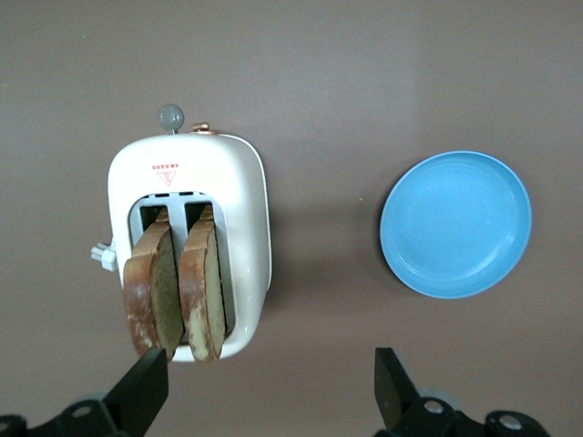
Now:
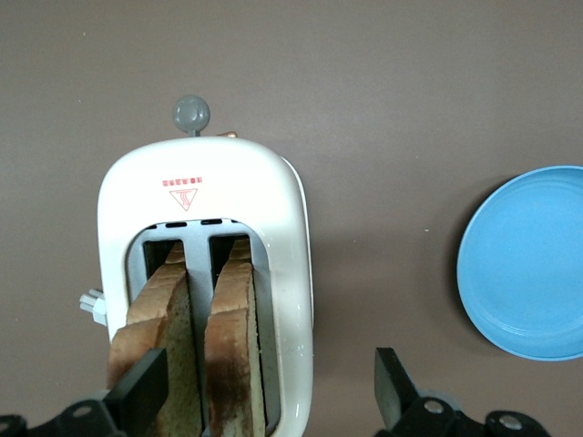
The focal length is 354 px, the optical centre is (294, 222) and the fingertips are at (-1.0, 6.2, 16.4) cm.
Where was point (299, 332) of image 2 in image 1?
[247, 268]
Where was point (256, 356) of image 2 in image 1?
[216, 282]
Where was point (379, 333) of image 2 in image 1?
[323, 278]
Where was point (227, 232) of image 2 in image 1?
[197, 200]
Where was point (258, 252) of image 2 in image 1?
[218, 214]
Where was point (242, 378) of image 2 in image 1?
[200, 286]
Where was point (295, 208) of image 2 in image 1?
[244, 184]
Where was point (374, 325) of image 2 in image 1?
[319, 272]
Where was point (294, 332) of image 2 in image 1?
[243, 268]
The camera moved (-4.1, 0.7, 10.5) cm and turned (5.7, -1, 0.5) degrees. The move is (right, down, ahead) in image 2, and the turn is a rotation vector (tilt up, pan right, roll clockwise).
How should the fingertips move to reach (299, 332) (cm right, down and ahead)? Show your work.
Match in image 1: (247, 268)
Lens distortion: small
With the camera's turn undone = (247, 268) rotated by (-5.7, 1, -0.5) degrees = (253, 305)
Parallax in x = 253 - 299 = -46 px
Pixels from centre = 253 - 294 = -41 px
Depth = (focal length * move right - pixels from centre * move ahead) / parallax = (354 * (-4.1) - (-41) * 10.5) / (-46) = (-1451.4 - (-430.5)) / (-46) = -1020.9 / (-46) = 22.2 cm
Right of the camera = (x - centre x) * depth / focal length = (299 - 294) * 22.2 / 354 = 0.3 cm
Down from the camera = (y - centre y) * depth / focal length = (332 - 222) * 22.2 / 354 = 6.9 cm
Offset = (right, down, depth) - fingertips = (0.3, 6.9, 22.2) - (-1.0, 6.2, 16.4) = (1.3, 0.7, 5.8) cm
Between the fingers? no
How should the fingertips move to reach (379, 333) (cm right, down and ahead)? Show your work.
Match in image 1: (323, 278)
Lens distortion: small
With the camera's turn undone = (323, 278) rotated by (-5.7, 1, -0.5) degrees = (331, 315)
Parallax in x = 331 - 379 = -48 px
Pixels from centre = 331 - 294 = 37 px
Depth = (focal length * move right - pixels from centre * move ahead) / parallax = (354 * (-4.1) - 37 * 10.5) / (-48) = (-1451.4 - 388.5) / (-48) = -1839.9 / (-48) = 38.3 cm
Right of the camera = (x - centre x) * depth / focal length = (379 - 294) * 38.3 / 354 = 9.2 cm
Down from the camera = (y - centre y) * depth / focal length = (333 - 222) * 38.3 / 354 = 12.0 cm
Offset = (right, down, depth) - fingertips = (9.2, 12.0, 38.3) - (-1.0, 6.2, 16.4) = (10.2, 5.8, 21.9) cm
Between the fingers? no
